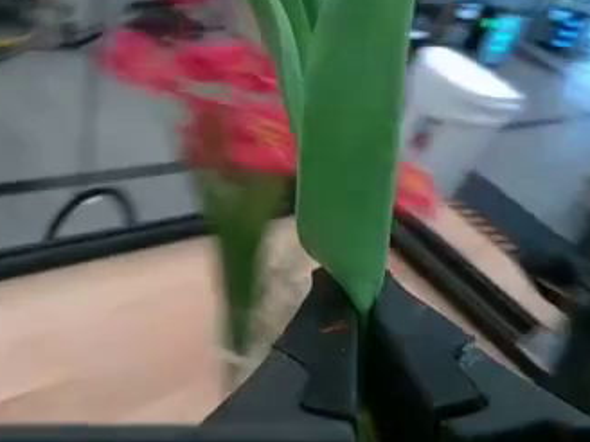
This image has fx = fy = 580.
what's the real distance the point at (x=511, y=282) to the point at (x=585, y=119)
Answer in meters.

3.953

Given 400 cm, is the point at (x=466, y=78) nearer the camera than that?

Yes

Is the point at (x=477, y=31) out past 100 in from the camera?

Yes

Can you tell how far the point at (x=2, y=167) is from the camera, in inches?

76.5

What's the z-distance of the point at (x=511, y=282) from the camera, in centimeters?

75.1

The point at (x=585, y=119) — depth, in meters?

4.166

